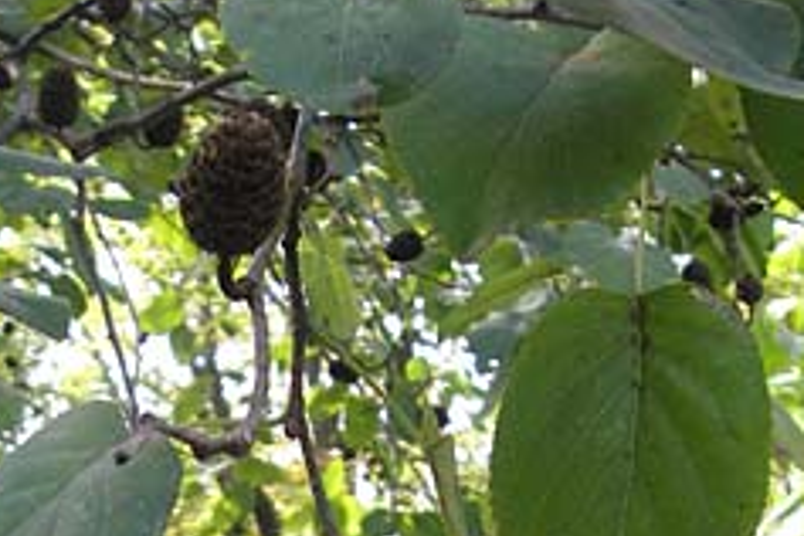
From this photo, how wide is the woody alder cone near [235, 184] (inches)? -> 0.8 inches
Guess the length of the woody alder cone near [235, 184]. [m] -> 0.028 metres
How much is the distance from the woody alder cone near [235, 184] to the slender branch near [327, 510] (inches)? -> 2.6 inches
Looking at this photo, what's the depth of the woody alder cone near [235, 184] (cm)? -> 53.4 centimetres
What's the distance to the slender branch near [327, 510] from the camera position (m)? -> 0.532 metres
